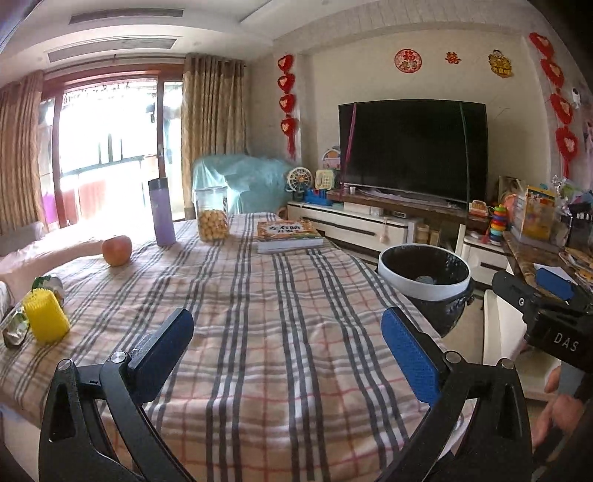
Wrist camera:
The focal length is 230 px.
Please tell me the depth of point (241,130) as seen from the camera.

About 272.9 cm.

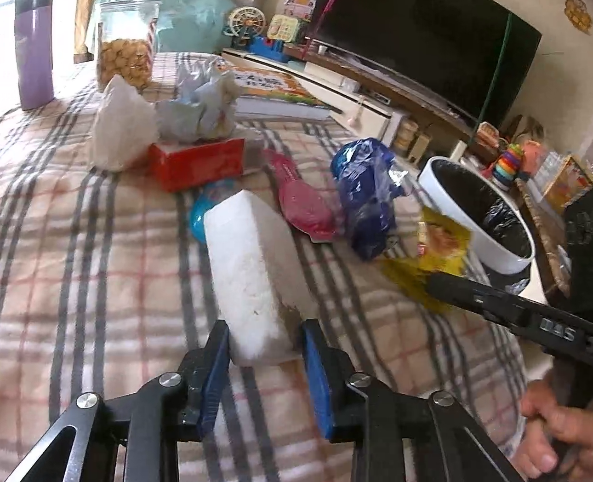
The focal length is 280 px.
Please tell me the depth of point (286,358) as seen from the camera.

About 10.7 cm.

